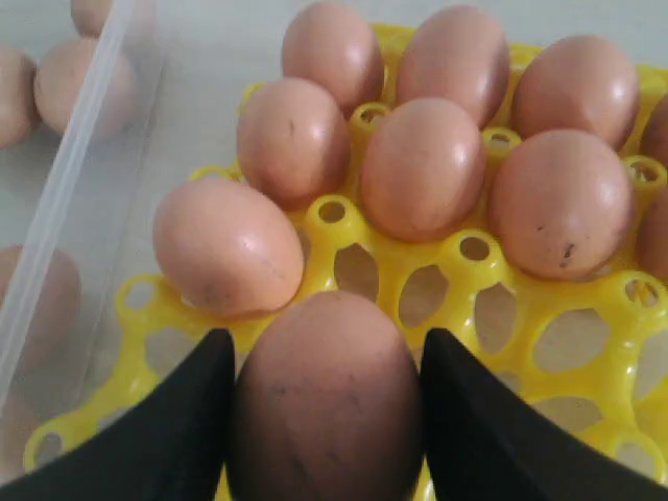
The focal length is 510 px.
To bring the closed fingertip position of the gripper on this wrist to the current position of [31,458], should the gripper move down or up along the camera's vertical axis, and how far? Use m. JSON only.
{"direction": "down", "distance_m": 0.036}

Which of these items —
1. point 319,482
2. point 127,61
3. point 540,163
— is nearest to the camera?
point 319,482

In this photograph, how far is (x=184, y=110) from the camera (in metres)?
0.280

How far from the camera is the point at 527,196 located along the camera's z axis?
6.02 inches

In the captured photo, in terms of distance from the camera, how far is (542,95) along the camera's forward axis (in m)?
0.178

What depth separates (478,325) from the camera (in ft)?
0.583

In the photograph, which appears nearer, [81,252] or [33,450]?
[33,450]

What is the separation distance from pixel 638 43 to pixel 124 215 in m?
0.289

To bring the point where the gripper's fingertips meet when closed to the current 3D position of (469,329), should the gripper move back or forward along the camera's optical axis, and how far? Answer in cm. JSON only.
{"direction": "forward", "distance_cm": 4.0}

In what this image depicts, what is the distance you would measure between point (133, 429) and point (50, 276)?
116mm

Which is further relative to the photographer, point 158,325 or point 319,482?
point 158,325

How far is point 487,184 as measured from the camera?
0.560 ft

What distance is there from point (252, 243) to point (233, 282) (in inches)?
0.52

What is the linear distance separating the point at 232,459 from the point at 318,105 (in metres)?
0.122

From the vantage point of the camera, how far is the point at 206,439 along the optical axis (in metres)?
0.094

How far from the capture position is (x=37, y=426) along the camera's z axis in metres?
0.166

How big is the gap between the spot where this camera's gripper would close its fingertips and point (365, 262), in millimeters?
69

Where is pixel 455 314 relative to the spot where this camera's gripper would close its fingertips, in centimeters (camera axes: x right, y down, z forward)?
(3.8, -0.5, 3.8)

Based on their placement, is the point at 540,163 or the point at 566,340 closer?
the point at 540,163

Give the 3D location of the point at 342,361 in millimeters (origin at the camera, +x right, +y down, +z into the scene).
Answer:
(2, 25, 95)

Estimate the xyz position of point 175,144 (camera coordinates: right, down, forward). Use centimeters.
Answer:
(-8.0, -4.3, 26.5)

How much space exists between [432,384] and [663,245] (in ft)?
0.286

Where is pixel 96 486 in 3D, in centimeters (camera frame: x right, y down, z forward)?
(-2.8, 3.1, 6.3)

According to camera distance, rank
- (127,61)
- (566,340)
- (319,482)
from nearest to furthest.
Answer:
(319,482) < (566,340) < (127,61)

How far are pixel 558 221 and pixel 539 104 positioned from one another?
5.0 centimetres

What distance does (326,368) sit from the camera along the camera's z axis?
9.4 cm

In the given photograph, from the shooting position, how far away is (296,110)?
0.582 ft
